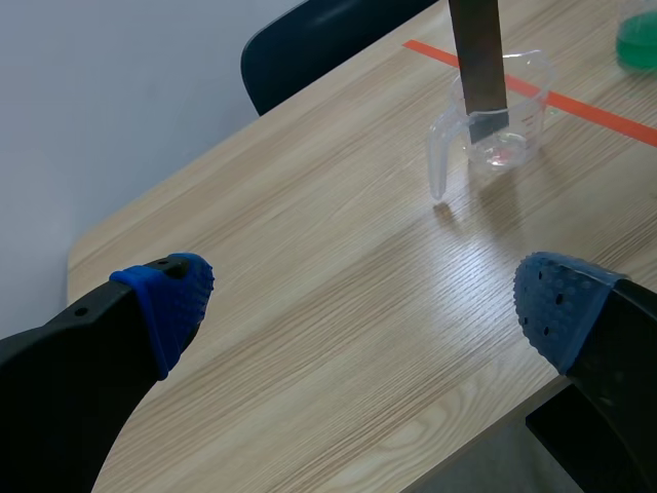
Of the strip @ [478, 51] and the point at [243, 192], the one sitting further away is the point at [243, 192].
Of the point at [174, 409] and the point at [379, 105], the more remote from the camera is the point at [379, 105].
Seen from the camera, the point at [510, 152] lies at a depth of 0.400 m.
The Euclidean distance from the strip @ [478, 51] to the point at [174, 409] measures 0.428 m.
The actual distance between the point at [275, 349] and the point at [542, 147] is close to 0.345 m.
